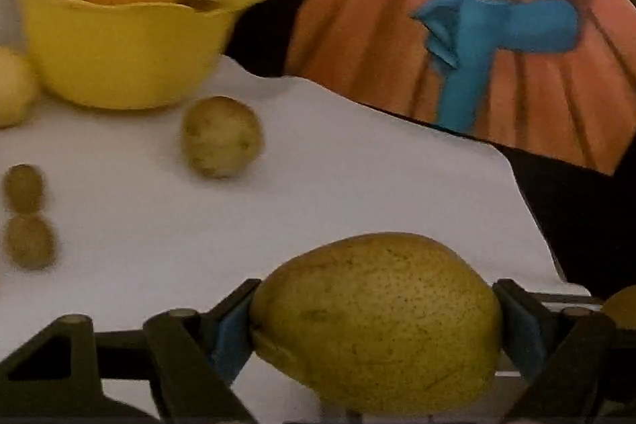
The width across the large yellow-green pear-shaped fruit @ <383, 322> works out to 6.5 cm.
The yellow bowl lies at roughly 30.9 cm from the camera.
